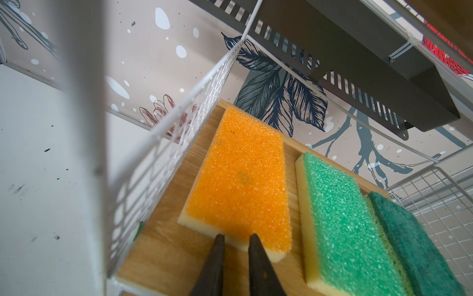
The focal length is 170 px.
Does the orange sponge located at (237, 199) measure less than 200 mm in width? yes
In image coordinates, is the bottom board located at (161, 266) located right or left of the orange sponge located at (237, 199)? left
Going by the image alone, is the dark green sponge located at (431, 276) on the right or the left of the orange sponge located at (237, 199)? right
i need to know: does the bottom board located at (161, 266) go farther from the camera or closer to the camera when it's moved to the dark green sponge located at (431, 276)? farther
